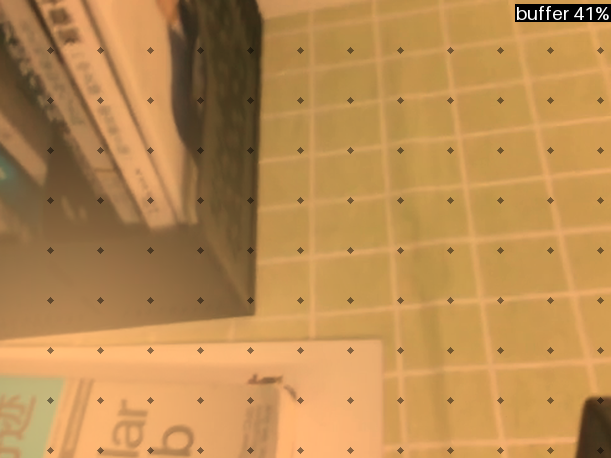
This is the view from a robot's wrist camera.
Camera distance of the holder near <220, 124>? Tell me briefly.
0.436 m, roughly.
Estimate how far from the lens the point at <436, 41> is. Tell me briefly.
Somewhere near 0.552 m.
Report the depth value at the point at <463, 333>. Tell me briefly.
Roughly 0.414 m.
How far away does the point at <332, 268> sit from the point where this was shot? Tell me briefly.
Roughly 0.457 m from the viewpoint.
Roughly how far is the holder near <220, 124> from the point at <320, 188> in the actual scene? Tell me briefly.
Around 0.090 m, point to point.
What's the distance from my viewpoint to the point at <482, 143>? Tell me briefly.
It's 0.489 m away.
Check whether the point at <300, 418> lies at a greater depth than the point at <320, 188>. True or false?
false
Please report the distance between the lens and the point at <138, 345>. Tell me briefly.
Maybe 0.447 m.
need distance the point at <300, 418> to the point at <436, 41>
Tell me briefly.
Looks like 0.300 m.
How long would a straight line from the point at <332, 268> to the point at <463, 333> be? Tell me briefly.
Around 0.091 m.
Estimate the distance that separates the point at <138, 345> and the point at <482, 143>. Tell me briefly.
Approximately 0.252 m.
